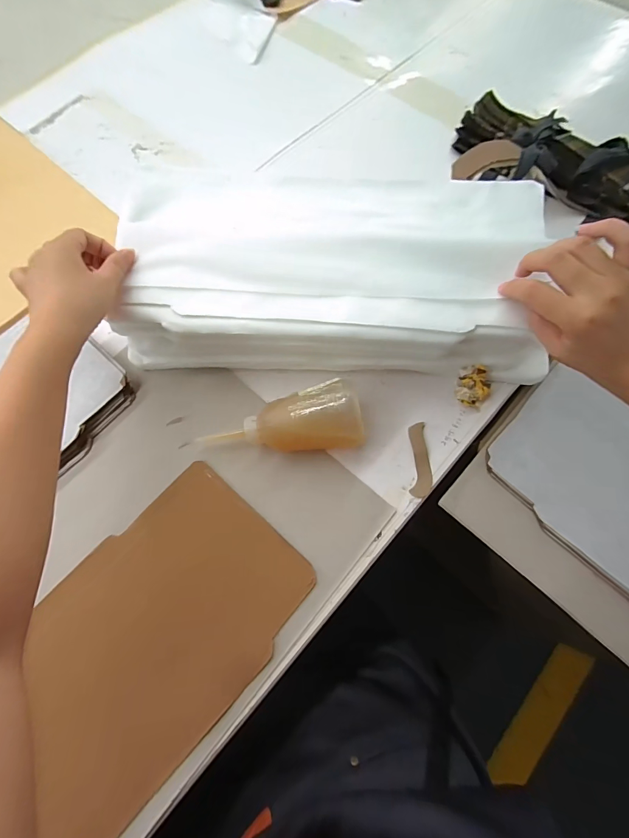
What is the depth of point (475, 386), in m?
0.379
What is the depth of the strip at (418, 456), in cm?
38.7
